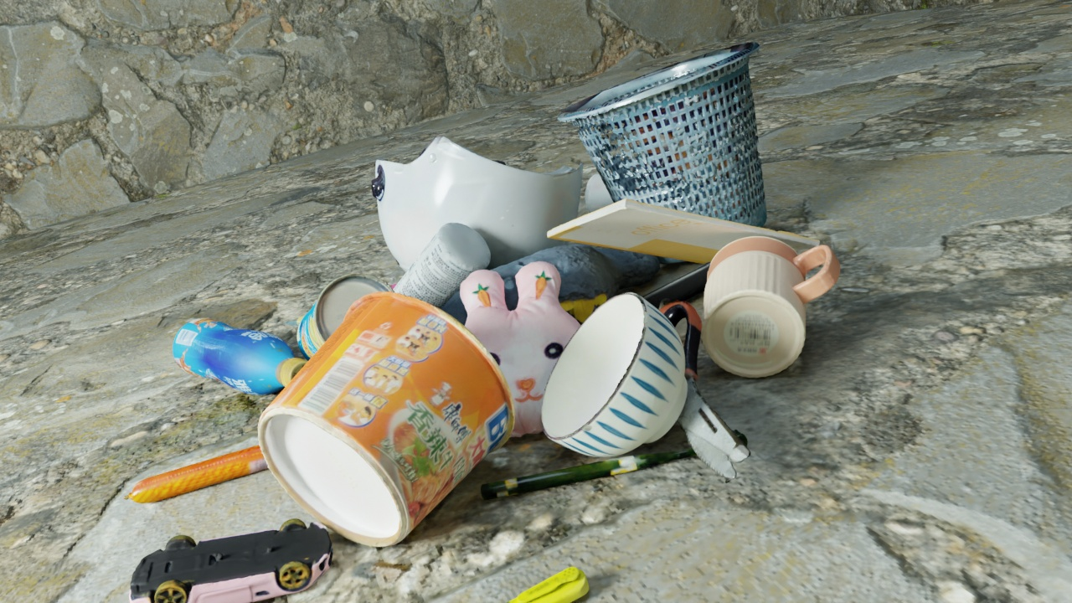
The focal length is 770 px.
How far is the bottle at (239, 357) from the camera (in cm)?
79.5
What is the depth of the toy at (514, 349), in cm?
62.8
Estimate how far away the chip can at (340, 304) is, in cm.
70.2
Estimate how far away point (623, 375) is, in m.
0.504
